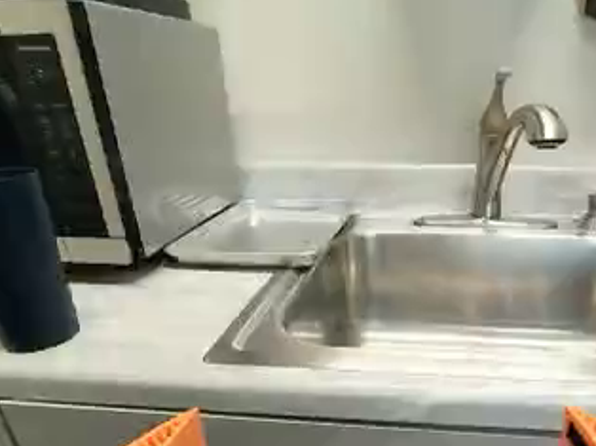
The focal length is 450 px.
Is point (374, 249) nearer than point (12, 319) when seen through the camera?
No

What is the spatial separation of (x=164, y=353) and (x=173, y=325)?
0.05 m

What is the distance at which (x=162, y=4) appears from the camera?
2.275 ft

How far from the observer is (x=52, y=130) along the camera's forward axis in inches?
21.99

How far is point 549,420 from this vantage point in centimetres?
30.2

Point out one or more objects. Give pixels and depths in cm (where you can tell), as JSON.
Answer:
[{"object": "clear shallow tray", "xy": [253, 236]}, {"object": "sink", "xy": [515, 302], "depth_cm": 68.1}, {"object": "dark blue cup", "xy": [4, 259], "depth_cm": 42.4}, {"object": "microwave", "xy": [164, 112], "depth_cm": 64.4}, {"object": "curved metal faucet", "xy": [490, 162], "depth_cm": 68.6}]

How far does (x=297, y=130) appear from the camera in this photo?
2.914 feet

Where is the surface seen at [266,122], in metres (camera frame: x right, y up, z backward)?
(-0.051, 0.177, -0.899)

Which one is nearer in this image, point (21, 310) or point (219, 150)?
point (21, 310)

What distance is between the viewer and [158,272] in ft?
2.01

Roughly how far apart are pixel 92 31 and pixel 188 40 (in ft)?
0.67

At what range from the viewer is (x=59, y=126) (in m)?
0.56

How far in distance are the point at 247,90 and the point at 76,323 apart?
552 millimetres

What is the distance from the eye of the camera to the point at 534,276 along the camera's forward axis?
2.197 ft

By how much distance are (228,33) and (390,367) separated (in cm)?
68.8

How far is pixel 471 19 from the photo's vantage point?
77.1cm

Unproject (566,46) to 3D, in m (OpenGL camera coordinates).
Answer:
(0.440, 0.291, -0.739)
